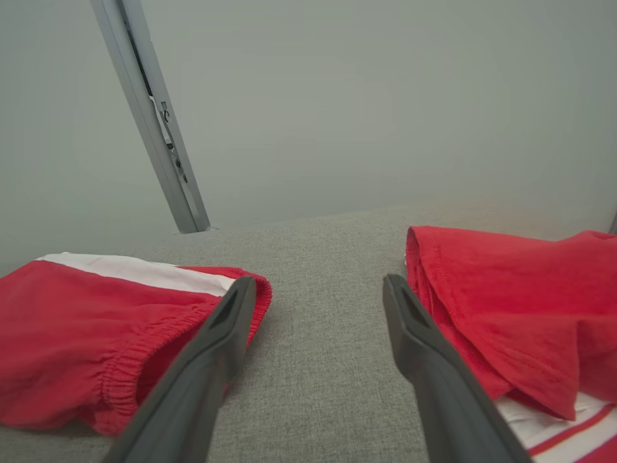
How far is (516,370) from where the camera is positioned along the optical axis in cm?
14.2

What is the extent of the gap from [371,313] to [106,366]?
166 mm

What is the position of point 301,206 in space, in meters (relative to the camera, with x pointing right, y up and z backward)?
(-0.014, 0.055, -0.711)

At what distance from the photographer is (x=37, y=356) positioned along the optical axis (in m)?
0.160

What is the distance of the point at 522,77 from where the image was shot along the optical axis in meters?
0.592

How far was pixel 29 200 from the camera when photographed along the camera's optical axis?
2.221 ft

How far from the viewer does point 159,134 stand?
0.637m

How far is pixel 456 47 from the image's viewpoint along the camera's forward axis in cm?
57.1

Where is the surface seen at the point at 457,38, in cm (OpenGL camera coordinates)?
(26.0, 33.6, -56.5)

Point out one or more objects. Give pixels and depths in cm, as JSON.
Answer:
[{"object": "garment", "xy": [51, 335], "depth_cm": 17.5}]

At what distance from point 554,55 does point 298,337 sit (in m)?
0.698

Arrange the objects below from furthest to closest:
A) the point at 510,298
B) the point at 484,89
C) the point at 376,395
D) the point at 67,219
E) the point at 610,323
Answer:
1. the point at 67,219
2. the point at 484,89
3. the point at 510,298
4. the point at 376,395
5. the point at 610,323

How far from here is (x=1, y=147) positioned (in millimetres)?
626

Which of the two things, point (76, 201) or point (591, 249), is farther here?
point (76, 201)

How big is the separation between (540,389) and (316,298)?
15.7 cm

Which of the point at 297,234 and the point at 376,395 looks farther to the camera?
the point at 297,234

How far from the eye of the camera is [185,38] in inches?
22.30

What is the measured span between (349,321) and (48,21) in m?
0.694
